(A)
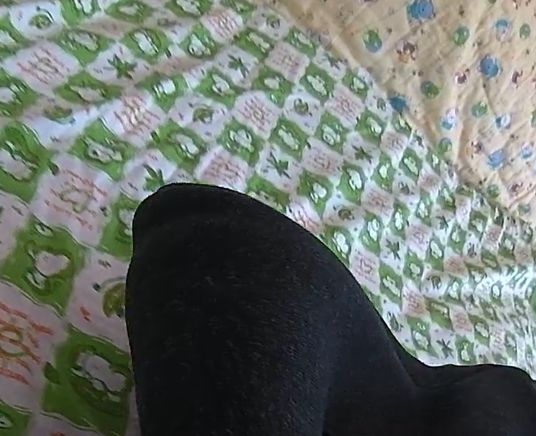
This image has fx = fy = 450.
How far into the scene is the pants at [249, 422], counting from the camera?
0.083m
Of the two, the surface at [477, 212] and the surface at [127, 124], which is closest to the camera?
the surface at [127, 124]
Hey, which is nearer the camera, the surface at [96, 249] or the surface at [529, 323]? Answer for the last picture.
the surface at [96, 249]
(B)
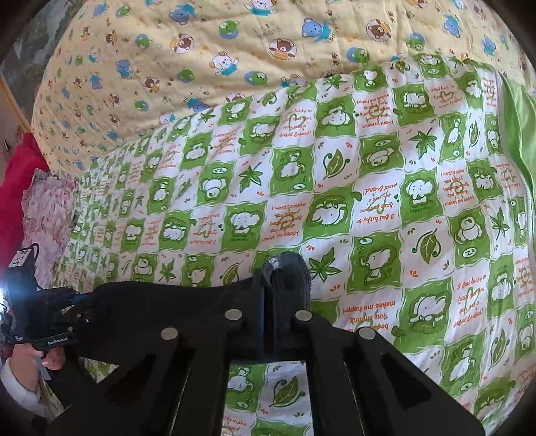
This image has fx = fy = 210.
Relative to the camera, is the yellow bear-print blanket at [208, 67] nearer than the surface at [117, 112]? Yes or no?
yes
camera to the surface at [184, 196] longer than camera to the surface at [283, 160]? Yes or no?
yes
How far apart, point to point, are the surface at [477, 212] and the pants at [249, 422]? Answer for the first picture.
0.637m
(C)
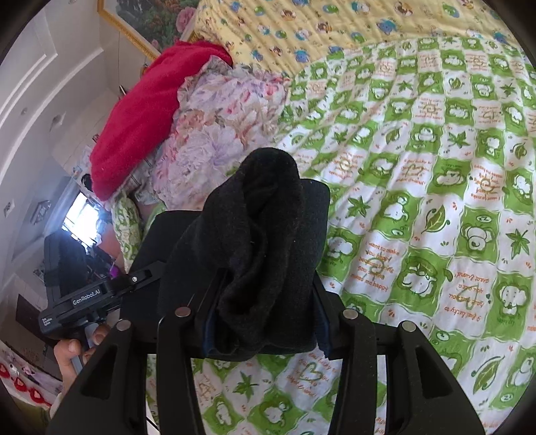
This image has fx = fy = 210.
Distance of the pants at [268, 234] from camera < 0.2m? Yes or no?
yes
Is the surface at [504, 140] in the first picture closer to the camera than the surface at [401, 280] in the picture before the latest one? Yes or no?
no
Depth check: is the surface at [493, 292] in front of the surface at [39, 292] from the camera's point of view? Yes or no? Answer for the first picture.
no
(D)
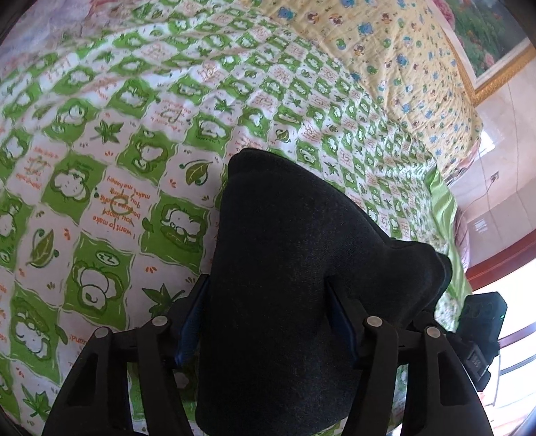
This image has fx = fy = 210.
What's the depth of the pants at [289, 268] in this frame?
0.101m
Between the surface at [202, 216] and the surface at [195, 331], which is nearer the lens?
the surface at [195, 331]
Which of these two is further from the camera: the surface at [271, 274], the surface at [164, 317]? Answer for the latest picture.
the surface at [271, 274]
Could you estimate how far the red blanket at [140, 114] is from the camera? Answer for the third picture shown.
0.385m
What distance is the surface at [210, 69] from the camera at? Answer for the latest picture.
0.209m
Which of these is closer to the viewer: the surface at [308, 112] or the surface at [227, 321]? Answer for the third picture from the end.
the surface at [227, 321]
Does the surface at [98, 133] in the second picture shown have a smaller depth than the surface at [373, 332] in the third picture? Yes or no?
no
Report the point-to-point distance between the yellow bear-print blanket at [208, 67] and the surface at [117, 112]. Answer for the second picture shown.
0.206m
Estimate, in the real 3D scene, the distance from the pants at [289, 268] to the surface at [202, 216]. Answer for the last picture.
0.073m
